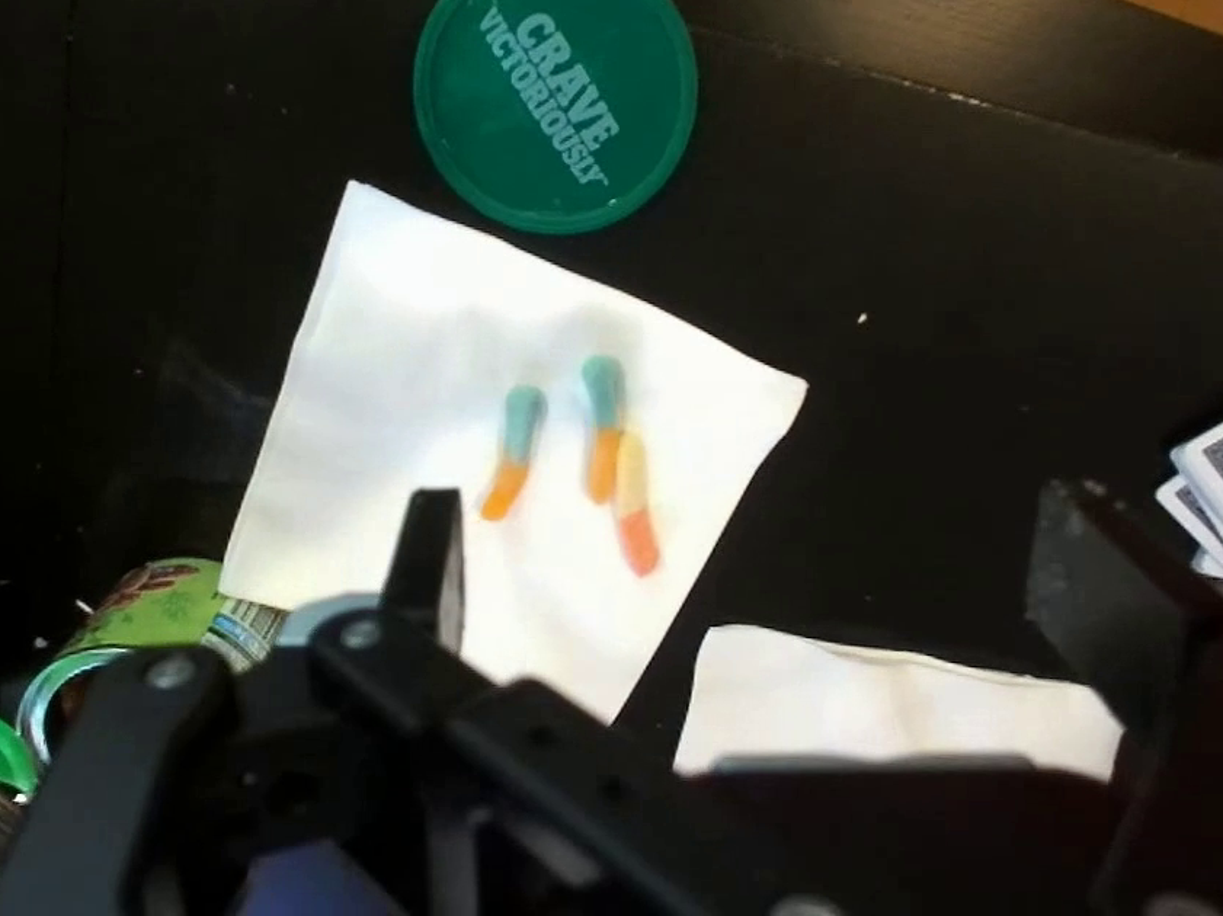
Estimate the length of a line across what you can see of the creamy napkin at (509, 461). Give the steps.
Real span ~ 16.7 cm
Edges: (284, 386), (721, 533)
Span in the image = sqrt((721 - 284)**2 + (533 - 386)**2) = 461 px
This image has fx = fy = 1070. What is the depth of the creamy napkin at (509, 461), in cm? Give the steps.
Distance = focal length * real span / span in the image = 1070 * 16.7 / 461 = 38.8 cm
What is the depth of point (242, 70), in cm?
34.6
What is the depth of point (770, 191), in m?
0.343
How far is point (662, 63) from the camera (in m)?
0.326
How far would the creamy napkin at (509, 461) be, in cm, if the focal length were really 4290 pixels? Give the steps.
Distance = focal length * real span / span in the image = 4290 * 16.7 / 461 = 155.4 cm
